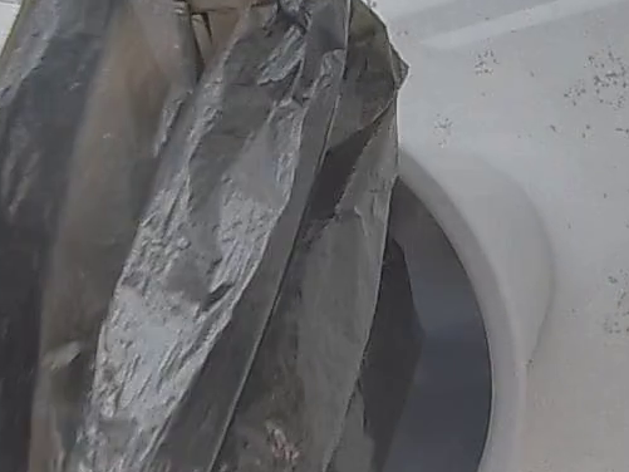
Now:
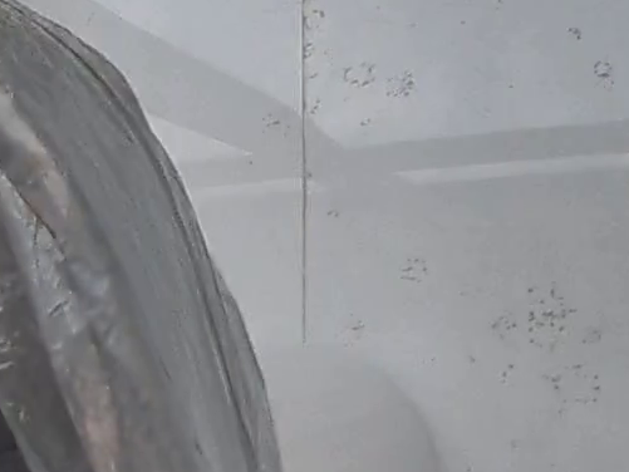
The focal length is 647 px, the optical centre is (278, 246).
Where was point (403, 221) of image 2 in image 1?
[467, 32]
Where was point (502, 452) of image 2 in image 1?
[599, 219]
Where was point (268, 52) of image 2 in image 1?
out of view
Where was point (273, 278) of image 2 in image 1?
hidden
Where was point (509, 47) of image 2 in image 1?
out of view
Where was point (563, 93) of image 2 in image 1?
out of view
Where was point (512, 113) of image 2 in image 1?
out of view
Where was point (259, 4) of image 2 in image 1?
out of view
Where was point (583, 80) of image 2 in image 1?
out of view
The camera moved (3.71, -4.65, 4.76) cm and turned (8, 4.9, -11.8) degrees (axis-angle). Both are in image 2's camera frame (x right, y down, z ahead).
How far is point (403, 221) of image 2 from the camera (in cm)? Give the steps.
Same point in image 1: (467, 32)
Lens distortion: too large to triangulate
Depth ~ 42.5 cm
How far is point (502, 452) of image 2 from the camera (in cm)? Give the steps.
Same point in image 1: (599, 219)
Lens distortion: too large to triangulate
Depth ~ 38.4 cm
